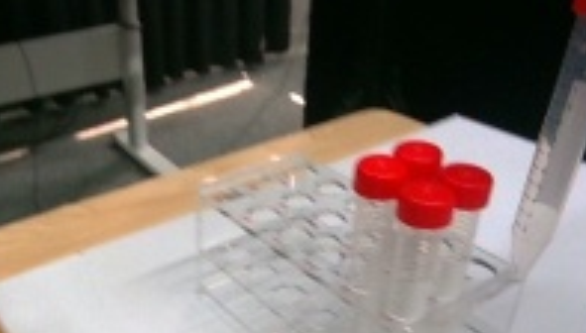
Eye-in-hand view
**Question:** How far off is pixel (165,37) from whoever took this picture? Round it.
**Answer:** 2.4 meters

**Question:** What is the Euclidean distance between pixel (165,37) and pixel (450,4)? Round it.
**Answer:** 1.3 meters

**Question:** camera to pixel (7,90) distance pls
Round it.
**Answer:** 1.7 meters

**Question:** Find the distance between pixel (224,147) and the camera. Round it.
**Answer:** 2.0 meters

**Question:** Length of the straight line joining pixel (224,147) and pixel (447,283)? Round it.
**Answer:** 1.8 meters

**Question:** How far is pixel (397,182) to pixel (7,90)? Round it.
**Answer:** 1.6 meters

